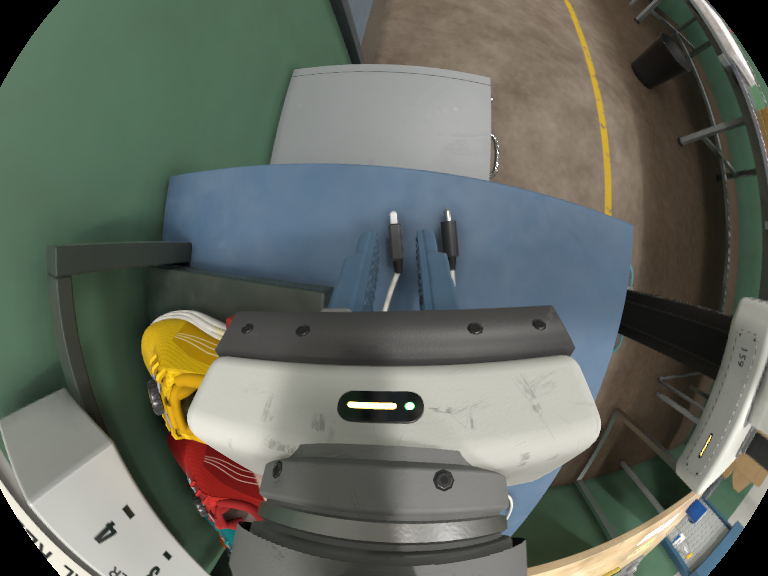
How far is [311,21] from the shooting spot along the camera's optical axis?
1.200ft

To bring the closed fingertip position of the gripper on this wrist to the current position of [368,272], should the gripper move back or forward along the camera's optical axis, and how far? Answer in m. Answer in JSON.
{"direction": "back", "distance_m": 0.040}

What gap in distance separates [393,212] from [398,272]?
0.043 metres

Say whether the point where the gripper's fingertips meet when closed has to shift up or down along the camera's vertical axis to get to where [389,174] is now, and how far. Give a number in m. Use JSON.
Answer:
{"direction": "up", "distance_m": 0.060}

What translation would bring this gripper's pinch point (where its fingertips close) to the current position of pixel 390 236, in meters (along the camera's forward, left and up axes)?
(0.018, 0.004, 0.009)

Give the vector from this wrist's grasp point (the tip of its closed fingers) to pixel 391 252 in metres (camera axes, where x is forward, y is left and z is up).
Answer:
(0.019, 0.003, -0.003)

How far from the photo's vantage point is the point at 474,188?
18.4 centimetres

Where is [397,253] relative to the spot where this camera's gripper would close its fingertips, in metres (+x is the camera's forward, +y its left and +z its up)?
(0.019, -0.001, -0.003)

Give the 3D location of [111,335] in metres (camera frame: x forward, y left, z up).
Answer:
(0.156, 0.274, -0.048)

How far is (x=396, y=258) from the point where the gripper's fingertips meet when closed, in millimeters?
20

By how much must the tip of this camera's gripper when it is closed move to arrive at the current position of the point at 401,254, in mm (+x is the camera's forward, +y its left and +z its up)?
(19, -4, -4)

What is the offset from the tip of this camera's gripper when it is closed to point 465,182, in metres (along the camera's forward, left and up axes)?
(0.023, -0.055, 0.054)

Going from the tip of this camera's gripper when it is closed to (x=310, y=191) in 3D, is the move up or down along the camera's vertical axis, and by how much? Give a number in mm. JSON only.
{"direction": "up", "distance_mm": 51}

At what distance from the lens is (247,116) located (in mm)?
317

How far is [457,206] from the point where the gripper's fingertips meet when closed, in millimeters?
65

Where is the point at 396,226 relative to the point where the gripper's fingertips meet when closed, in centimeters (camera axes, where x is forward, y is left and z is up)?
(1.6, 0.0, 1.5)

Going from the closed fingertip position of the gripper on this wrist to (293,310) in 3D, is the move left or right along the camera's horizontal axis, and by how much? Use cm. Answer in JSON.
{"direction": "left", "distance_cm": 7.4}

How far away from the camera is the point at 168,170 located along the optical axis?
205 mm
